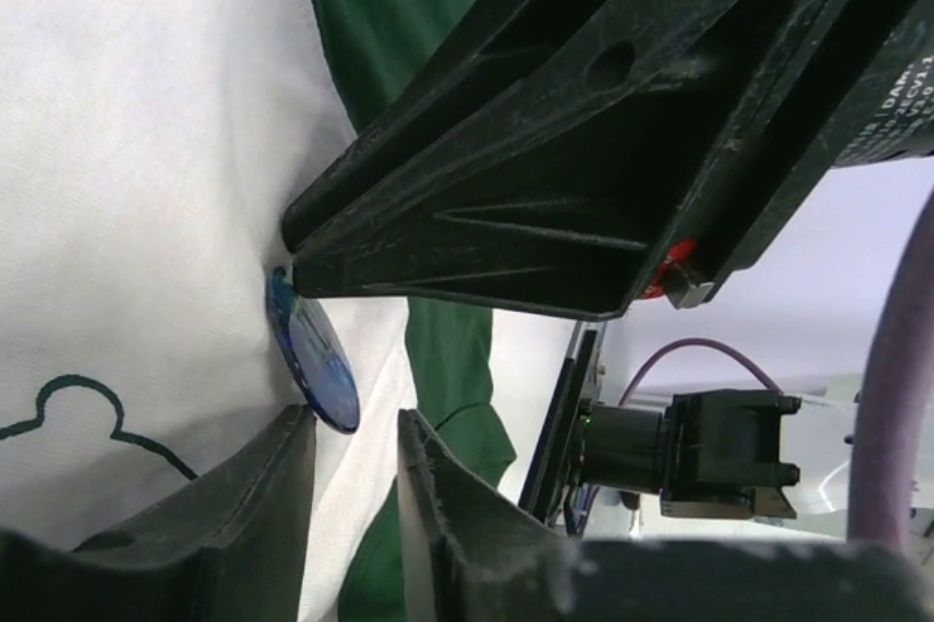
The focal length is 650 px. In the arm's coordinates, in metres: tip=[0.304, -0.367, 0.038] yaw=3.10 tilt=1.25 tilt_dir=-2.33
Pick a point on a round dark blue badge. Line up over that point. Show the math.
Round dark blue badge: pixel (308, 340)
Going straight down, the gripper lands at: (276, 410)
Error right in the image ≈ 0.005 m
Error up in the image ≈ 0.016 m
Image right, in the arm's axes = (cos(yaw), sin(yaw)) = (cos(3.10), sin(3.10)) = (-0.999, 0.042)
Image up, in the arm's axes = (-sin(yaw), cos(yaw)) = (-0.042, -0.999)
Move = error right * image right + error up * image up = 0.005 * (-0.999, 0.042) + 0.016 * (-0.042, -0.999) = (-0.006, -0.016) m
Target = tip + move = (0.304, -0.367) + (-0.006, -0.016) = (0.298, -0.383) m
Length of the move = sqrt((-0.006)^2 + (-0.016)^2) = 0.017 m
Lined up before moving (within 0.02 m)? 0.017 < 0.02, so yes
